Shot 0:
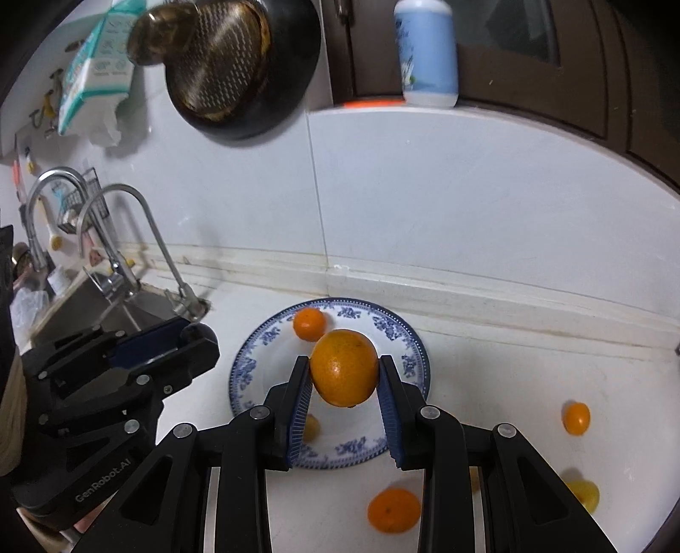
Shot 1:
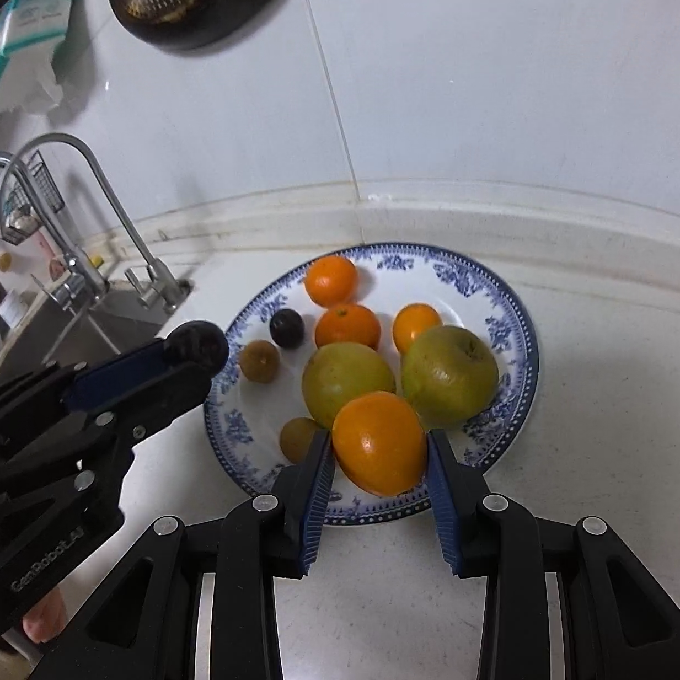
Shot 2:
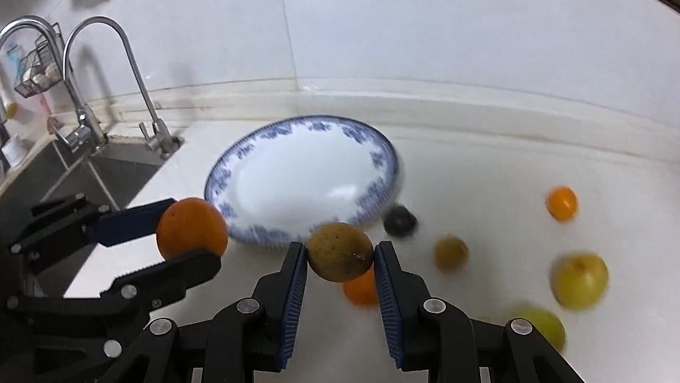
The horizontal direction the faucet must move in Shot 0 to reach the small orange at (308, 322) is right.
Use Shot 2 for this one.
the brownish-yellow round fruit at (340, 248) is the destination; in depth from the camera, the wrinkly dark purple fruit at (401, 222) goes closer
